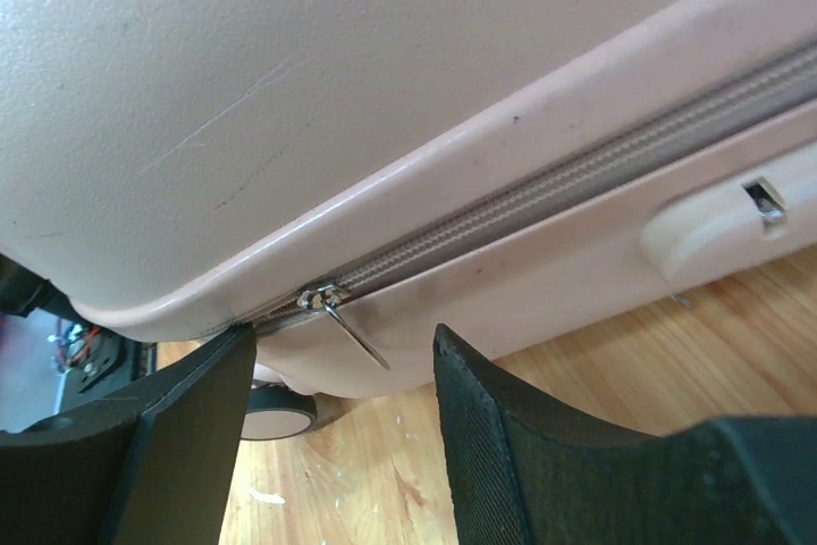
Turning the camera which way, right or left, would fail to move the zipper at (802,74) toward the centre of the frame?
left
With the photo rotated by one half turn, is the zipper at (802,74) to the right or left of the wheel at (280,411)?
left
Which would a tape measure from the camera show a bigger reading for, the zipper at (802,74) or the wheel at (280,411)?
the wheel
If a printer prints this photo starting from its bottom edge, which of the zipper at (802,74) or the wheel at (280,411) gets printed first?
the wheel
